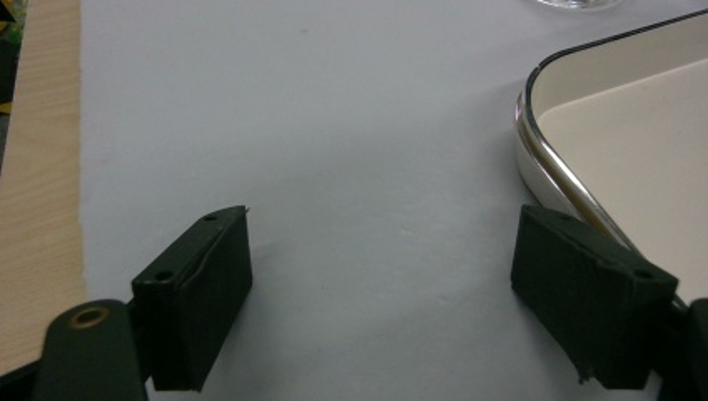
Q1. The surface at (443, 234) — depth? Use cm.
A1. I'd estimate 11.9 cm.

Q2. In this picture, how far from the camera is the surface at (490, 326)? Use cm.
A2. Approximately 10.5 cm.

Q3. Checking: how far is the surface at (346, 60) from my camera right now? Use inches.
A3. About 6.2 in.

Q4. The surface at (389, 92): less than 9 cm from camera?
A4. no

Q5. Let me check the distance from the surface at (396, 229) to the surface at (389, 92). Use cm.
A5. Close to 6.2 cm.

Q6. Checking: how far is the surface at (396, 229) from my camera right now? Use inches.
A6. Somewhere near 4.7 in.

